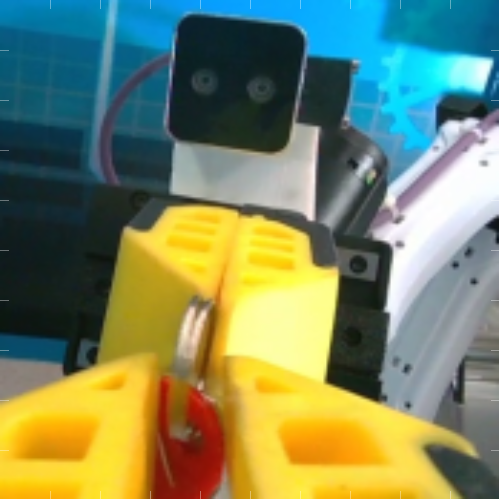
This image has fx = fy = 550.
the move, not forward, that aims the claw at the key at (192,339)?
Right 0.0 in, up 0.3 in.
